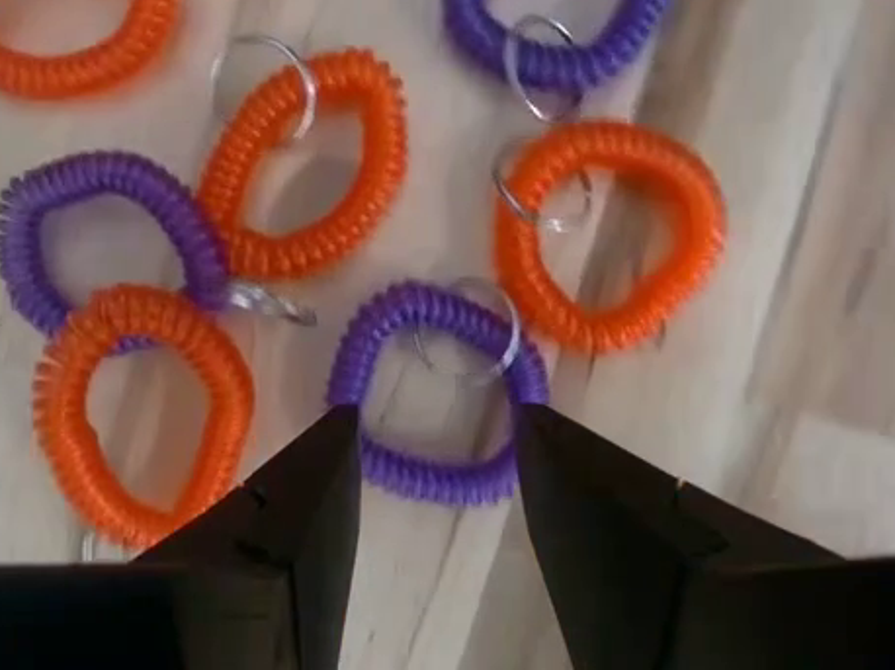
Width-wise, the orange keychain seen at column 614, row 145 comes in at 5.2 centimetres.
The camera's distance to the purple spring keychain seen at column 413, row 305 comes out to 14.2 centimetres.
The segment joining the purple spring keychain seen at column 413, row 305 and the orange keychain seen at column 614, row 145 has a length of 5.8 centimetres.
From the lens, the orange keychain seen at column 614, row 145 is about 14.3 centimetres away.
